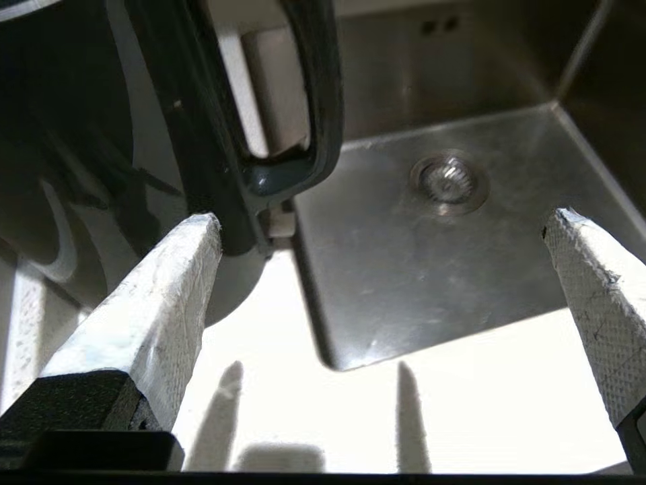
Q: How far into the scene is pixel (505, 126), counting from the camera in inches? Answer in a sentence.
A: It's roughly 27.5 in from the lens.
Q: What depth does the camera see pixel (389, 26) at in inches? Answer in a sentence.
A: The camera is 21.4 in from pixel (389, 26).
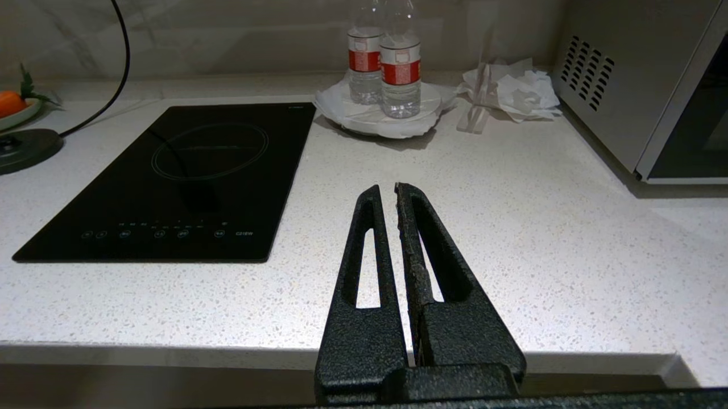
Q: How far into the scene is pixel (48, 37), counting from the camera in inches? Answer in a sentence.
A: It's roughly 29.4 in from the lens.
Q: What depth does the camera see pixel (87, 340) at in inches? Answer in a sentence.
A: The camera is 13.7 in from pixel (87, 340).
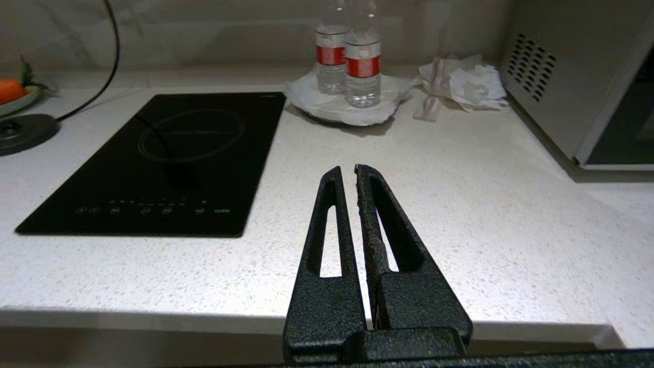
Q: How far into the scene is pixel (165, 86), counting from the camera in inches? Answer in a sentence.
A: It's roughly 31.2 in from the lens.
Q: What depth does the camera see pixel (240, 123) at in inches? Answer in a sentence.
A: The camera is 25.0 in from pixel (240, 123).
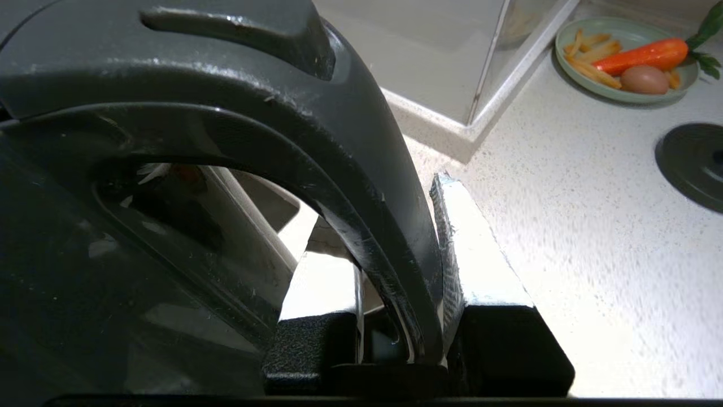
Q: How far into the scene is pixel (543, 151), counting from the camera in inches? Answer in a sentence.
A: It's roughly 18.9 in from the lens.
Q: What depth does the camera see pixel (648, 204) at in inches? Answer in a sentence.
A: The camera is 16.9 in from pixel (648, 204).
